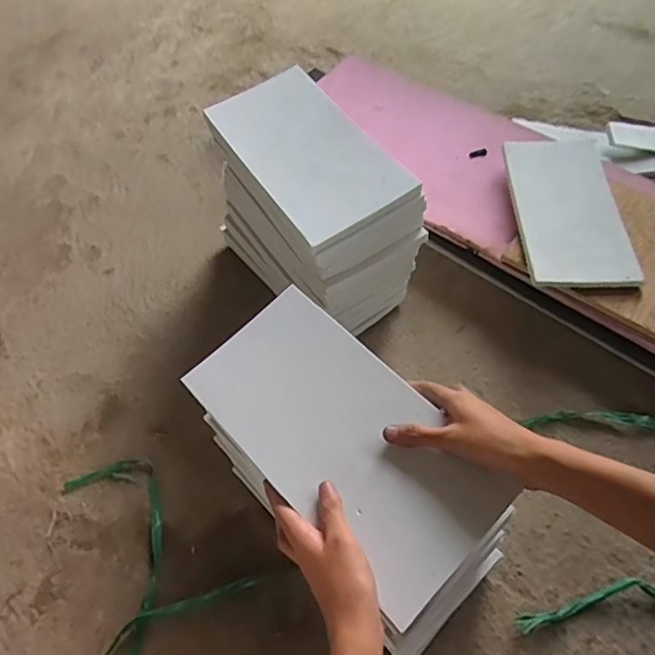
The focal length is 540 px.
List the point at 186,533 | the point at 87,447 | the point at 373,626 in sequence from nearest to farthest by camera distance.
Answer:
the point at 373,626 < the point at 186,533 < the point at 87,447

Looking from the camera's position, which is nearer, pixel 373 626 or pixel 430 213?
pixel 373 626

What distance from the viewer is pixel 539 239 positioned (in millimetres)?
726

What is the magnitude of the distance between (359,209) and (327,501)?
11.74 inches

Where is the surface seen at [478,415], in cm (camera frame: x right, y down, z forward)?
(11.7, 6.8, 41.4)

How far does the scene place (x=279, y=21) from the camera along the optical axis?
1.245m

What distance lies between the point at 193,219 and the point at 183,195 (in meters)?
0.069

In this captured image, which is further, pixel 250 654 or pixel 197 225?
pixel 197 225

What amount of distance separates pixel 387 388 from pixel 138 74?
103.5 cm

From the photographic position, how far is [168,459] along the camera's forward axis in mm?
663

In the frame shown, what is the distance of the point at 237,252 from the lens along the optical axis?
32.61 inches

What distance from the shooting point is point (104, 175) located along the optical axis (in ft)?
3.225

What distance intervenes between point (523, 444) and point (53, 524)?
53.4 cm

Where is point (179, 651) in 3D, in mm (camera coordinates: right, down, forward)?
(-148, 325, 539)

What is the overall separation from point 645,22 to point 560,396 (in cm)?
98.5

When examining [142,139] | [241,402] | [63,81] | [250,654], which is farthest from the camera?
[63,81]

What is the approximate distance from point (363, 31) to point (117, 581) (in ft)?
3.807

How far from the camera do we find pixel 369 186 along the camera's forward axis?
0.572m

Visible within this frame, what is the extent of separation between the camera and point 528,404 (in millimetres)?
670

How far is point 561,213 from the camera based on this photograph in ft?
2.412

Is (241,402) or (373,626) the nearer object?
(373,626)

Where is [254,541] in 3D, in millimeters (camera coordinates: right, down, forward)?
(-82, 239, 602)

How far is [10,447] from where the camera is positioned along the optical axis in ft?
2.234
